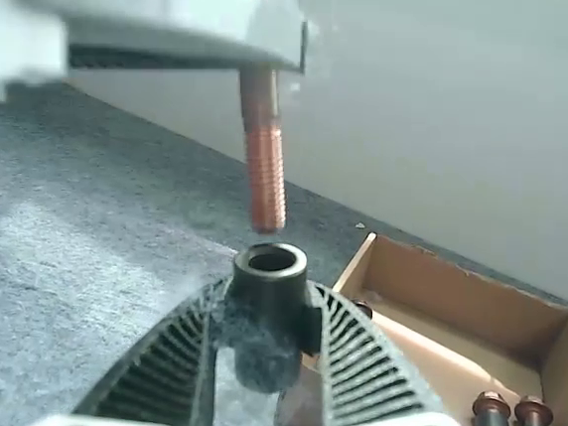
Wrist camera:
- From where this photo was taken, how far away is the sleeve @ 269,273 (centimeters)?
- Somewhere near 10.4 cm.
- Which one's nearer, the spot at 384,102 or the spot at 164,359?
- Going with the spot at 164,359.
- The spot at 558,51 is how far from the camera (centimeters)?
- The spot at 558,51 sits about 35.9 cm away.
